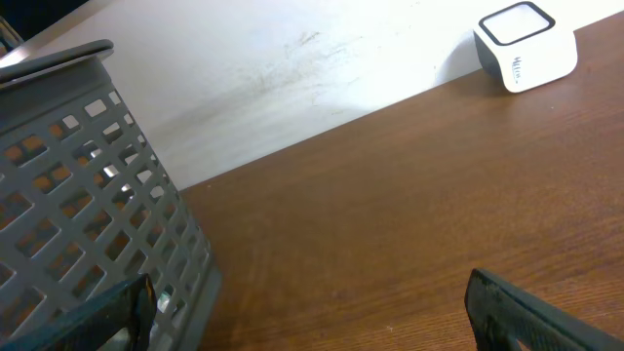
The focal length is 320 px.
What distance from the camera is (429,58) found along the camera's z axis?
21.94 inches

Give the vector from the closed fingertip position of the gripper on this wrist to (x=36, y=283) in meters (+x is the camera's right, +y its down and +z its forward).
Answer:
(-0.173, 0.034, 0.102)

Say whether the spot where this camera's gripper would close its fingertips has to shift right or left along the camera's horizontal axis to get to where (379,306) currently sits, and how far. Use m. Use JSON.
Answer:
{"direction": "right", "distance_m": 0.059}

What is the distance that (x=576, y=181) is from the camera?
0.289 metres

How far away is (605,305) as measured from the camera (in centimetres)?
20.4

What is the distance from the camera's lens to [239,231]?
0.475m

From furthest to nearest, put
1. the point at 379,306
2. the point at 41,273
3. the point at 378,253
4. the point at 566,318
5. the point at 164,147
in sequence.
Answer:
the point at 164,147
the point at 378,253
the point at 379,306
the point at 41,273
the point at 566,318

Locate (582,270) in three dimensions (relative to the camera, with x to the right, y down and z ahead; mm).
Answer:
(195, 68, 227)

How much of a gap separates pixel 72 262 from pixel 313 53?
468 millimetres

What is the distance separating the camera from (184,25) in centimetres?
54.8

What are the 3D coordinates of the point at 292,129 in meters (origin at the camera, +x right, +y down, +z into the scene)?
(-0.043, -0.096, 0.643)

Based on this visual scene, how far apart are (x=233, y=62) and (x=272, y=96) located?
91 millimetres

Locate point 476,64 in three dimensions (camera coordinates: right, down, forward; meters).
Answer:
(0.290, -0.199, 0.559)

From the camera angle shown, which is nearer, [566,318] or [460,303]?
[566,318]

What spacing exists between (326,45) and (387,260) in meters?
0.399

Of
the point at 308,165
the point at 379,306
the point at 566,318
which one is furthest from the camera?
the point at 308,165

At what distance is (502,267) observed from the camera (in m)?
0.254

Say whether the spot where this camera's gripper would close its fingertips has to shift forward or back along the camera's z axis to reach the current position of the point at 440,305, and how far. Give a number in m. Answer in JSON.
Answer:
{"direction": "forward", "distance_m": 0.156}

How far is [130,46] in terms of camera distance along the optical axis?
57.0 cm

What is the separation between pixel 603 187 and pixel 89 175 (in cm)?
44.1

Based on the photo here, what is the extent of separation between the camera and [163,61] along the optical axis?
582 millimetres

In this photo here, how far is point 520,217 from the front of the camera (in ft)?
0.932

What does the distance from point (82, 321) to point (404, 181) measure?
0.372 meters

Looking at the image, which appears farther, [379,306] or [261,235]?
[261,235]

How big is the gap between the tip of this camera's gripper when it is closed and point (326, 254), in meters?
0.265

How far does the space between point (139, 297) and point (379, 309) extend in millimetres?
227

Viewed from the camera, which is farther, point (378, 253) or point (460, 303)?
point (378, 253)
